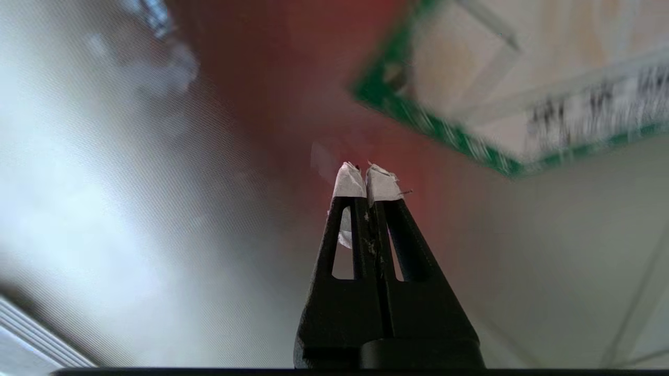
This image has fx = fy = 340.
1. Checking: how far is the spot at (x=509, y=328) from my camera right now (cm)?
Maybe 39.2 centimetres.
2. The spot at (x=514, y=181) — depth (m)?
It's roughly 0.314 metres from the lens.
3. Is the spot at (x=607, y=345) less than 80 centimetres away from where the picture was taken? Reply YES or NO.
YES.
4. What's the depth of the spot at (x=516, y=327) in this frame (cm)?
It's roughly 39.1 centimetres from the lens.
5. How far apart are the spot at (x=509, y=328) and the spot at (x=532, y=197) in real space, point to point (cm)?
The distance is about 17.8 centimetres.
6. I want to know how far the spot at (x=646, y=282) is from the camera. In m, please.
The camera is 0.356 metres from the spot at (x=646, y=282).
